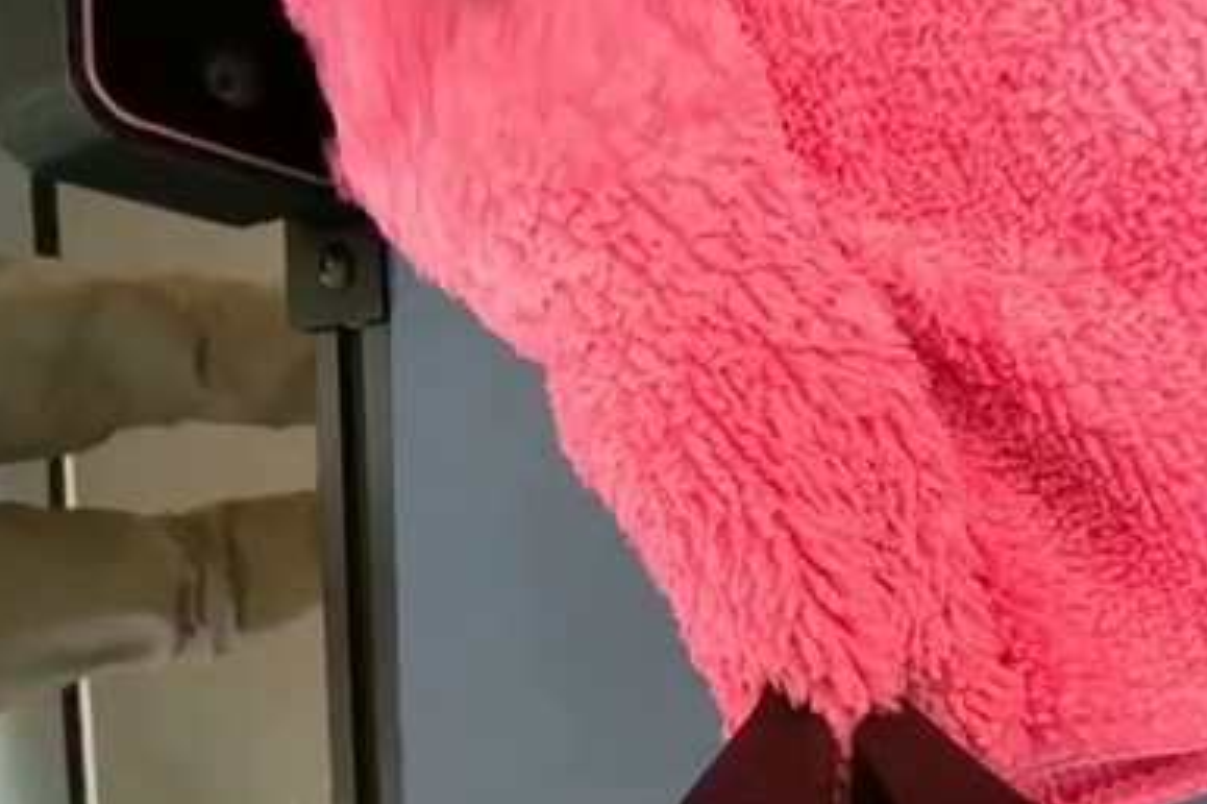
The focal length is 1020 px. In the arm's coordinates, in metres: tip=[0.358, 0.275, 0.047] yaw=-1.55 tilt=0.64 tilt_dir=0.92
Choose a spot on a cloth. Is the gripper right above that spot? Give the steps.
Cloth: pixel (1114, 326)
Going straight down, the gripper lands at: (918, 695)
Gap right in the image ≈ 0.026 m
Gap up in the image ≈ 0.045 m
Image right, in the arm's axes = (cos(yaw), sin(yaw)) = (cos(-1.55), sin(-1.55)) = (0.021, -1.000)
Image up, in the arm's axes = (-sin(yaw), cos(yaw)) = (1.000, 0.021)
Move = gap right * image right + gap up * image up = 0.026 * (0.021, -1.000) + 0.045 * (1.000, 0.021) = (0.046, -0.025) m
New position = tip + move = (0.358, 0.275) + (0.046, -0.025) = (0.404, 0.250) m
Distance to move = sqrt(0.046^2 + (-0.025)^2) = 0.052 m
Lined up (within 0.02 m)? 0.052 >= 0.02, so no
